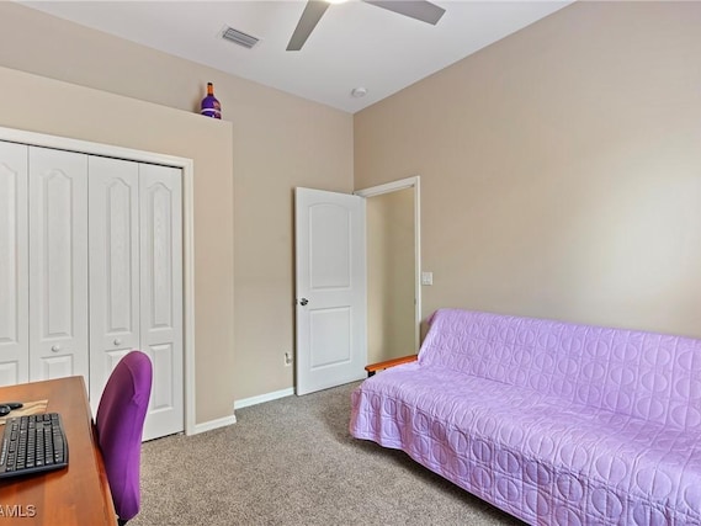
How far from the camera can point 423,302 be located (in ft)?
10.8

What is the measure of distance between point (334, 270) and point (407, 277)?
0.98 metres

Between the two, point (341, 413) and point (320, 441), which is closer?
point (320, 441)

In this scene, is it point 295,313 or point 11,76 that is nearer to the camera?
point 11,76

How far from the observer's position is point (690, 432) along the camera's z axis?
1.66m

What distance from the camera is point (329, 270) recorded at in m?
3.71

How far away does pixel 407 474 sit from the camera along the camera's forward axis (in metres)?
2.20

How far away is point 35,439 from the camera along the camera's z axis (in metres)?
1.03

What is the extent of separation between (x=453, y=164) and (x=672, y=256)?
5.15 feet

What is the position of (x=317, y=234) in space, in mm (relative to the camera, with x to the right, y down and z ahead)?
(-328, -276, 3634)

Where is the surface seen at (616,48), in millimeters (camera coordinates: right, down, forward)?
(1531, -1235, 2171)

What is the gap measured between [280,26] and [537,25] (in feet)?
5.72

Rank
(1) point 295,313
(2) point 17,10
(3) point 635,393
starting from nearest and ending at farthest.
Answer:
(3) point 635,393, (2) point 17,10, (1) point 295,313

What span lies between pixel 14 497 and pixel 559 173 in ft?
9.39

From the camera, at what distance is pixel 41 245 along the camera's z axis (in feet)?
7.10

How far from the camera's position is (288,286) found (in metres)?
3.54

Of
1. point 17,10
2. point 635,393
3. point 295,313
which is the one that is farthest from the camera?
point 295,313

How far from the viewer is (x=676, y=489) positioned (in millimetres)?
1319

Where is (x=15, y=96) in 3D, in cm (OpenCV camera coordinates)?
(-192, -95, 210)

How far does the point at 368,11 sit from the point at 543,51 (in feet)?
3.90

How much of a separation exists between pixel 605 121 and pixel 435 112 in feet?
4.39

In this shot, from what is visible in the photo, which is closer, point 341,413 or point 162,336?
point 162,336

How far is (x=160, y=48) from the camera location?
111 inches
